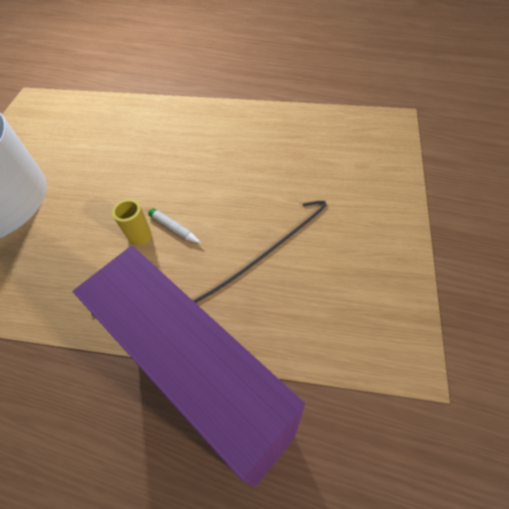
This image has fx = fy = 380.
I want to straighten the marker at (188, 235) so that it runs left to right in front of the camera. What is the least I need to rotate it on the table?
Approx. 37 degrees.

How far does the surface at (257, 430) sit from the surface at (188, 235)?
Approx. 11 in.

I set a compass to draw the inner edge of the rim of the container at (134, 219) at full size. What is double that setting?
Approx. 1 in.

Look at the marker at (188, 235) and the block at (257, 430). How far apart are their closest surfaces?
Approx. 4 in.

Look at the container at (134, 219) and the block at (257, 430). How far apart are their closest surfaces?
Approx. 4 in.

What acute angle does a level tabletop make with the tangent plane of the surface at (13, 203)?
Approx. 89 degrees.

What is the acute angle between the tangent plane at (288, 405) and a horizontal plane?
Approx. 0 degrees.

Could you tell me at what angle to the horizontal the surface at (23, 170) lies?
Approx. 89 degrees.

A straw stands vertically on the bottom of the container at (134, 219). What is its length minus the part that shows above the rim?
Approx. 2 in.

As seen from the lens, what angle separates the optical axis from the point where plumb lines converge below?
Approx. 33 degrees.

